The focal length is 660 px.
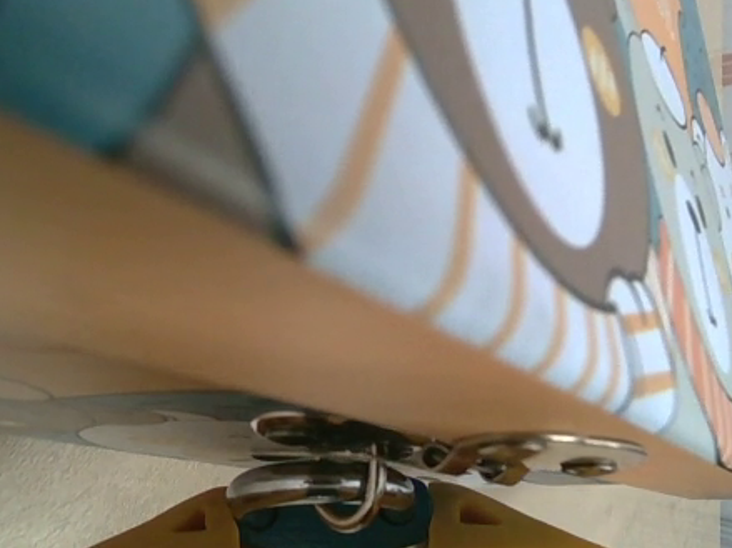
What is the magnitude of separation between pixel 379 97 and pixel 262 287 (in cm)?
1.6

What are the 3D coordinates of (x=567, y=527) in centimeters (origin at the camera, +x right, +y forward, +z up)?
(9.0, 29.3, -11.3)

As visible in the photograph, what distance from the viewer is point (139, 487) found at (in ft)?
0.41

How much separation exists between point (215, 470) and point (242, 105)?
0.12 meters

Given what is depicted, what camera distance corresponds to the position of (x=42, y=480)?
0.11m

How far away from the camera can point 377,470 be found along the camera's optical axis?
78 mm

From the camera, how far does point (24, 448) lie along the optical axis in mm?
108

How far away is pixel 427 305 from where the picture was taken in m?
0.05

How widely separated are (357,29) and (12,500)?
101 millimetres

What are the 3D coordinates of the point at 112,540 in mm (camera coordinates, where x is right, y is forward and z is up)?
(-29, 73, -31)

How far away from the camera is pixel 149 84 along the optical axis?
0.03 metres

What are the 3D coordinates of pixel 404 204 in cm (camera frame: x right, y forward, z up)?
(0.3, 4.6, 0.5)

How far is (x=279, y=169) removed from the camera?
0.04 m

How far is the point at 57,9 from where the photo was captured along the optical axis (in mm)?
32

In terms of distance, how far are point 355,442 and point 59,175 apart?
0.05 meters

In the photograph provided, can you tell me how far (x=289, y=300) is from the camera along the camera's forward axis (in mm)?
44

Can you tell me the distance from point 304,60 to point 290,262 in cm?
1.3

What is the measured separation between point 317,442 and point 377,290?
1.61 inches
